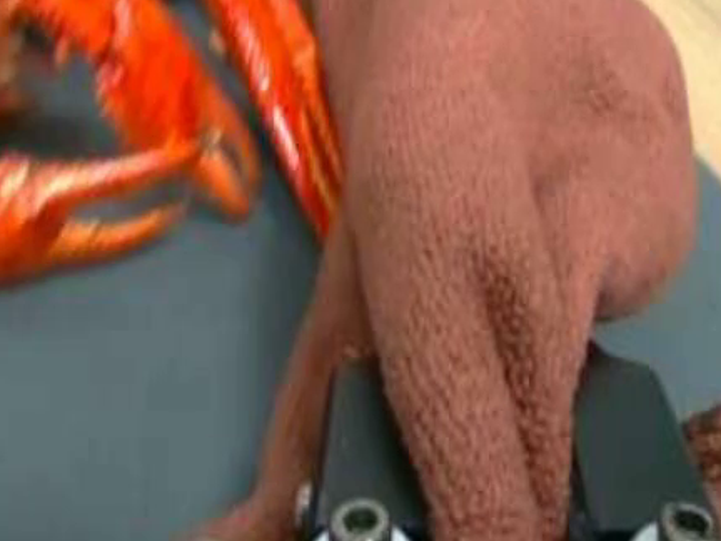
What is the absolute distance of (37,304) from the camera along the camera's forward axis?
153 millimetres

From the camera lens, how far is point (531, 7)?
13.8 centimetres

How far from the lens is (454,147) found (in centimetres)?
11.4

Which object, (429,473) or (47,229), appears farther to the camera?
(47,229)

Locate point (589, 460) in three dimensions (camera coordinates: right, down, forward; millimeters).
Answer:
(30, 18, 102)

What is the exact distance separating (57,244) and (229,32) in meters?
0.05

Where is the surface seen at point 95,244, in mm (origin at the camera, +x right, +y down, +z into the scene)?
(-50, -3, 159)

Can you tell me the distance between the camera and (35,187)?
0.14m

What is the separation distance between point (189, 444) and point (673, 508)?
0.291 ft

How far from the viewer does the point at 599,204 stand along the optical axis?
0.13 metres

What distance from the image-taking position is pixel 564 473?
102 mm

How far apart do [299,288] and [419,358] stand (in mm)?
76

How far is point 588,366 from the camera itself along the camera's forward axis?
119 millimetres

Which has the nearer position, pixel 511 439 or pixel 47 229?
pixel 511 439

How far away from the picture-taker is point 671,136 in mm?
147

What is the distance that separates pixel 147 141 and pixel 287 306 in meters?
0.04

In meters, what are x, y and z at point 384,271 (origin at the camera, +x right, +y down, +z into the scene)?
(0.003, 0.000, 0.110)

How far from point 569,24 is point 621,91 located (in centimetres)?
1.3

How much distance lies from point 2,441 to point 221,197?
0.06m

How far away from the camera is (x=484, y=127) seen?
0.385 feet
